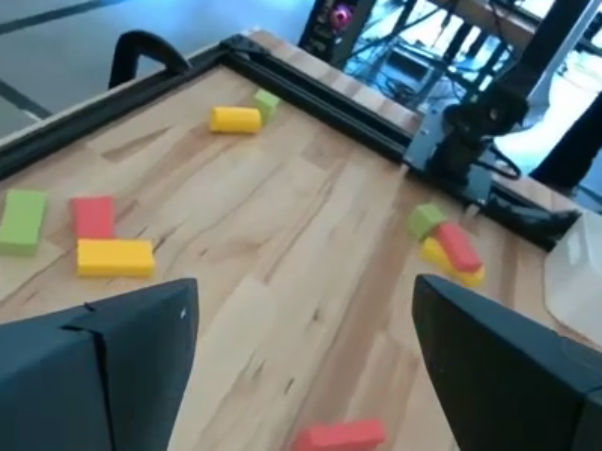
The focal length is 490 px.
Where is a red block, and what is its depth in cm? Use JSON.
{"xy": [345, 439], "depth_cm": 34.0}
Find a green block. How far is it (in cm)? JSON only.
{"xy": [24, 208], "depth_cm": 40.5}
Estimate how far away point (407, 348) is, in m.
0.454
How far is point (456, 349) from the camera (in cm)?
8.7
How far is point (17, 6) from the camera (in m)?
2.321
